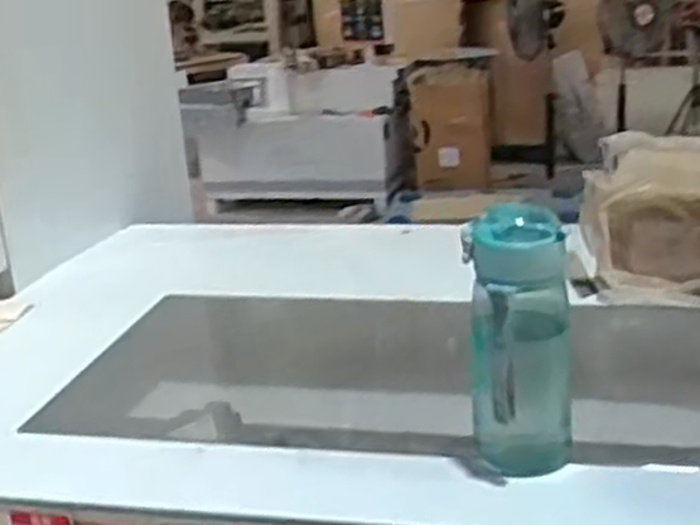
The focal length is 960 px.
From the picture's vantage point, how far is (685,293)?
988 mm

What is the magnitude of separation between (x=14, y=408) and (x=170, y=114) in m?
0.770

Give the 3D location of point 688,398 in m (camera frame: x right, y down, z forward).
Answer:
(0.362, 0.145, 1.020)

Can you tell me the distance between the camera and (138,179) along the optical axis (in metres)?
1.536

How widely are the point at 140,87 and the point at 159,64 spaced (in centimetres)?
5.0

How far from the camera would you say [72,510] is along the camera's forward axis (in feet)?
2.435

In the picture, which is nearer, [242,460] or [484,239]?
[484,239]

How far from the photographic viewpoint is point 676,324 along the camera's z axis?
3.264 feet

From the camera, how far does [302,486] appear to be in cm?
76.0

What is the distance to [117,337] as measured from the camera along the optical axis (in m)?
1.026

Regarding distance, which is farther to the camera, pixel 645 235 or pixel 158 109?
pixel 158 109

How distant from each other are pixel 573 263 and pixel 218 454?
20.28 inches

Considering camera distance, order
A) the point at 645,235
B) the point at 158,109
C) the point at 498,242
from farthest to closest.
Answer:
1. the point at 158,109
2. the point at 645,235
3. the point at 498,242

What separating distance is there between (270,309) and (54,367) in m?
0.224

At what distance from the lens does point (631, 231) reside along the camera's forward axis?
1.009m

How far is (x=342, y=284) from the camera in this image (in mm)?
1240

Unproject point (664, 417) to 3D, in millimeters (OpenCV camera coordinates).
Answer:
(308, 151, 935)

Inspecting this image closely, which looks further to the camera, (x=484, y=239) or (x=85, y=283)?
(x=85, y=283)

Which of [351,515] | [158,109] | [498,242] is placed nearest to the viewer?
[498,242]

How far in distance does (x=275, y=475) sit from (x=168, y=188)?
0.891 m

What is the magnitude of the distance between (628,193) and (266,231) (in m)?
0.506

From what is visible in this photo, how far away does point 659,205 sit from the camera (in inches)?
38.75

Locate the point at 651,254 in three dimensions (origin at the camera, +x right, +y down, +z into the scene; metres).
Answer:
(0.317, -0.009, 1.004)
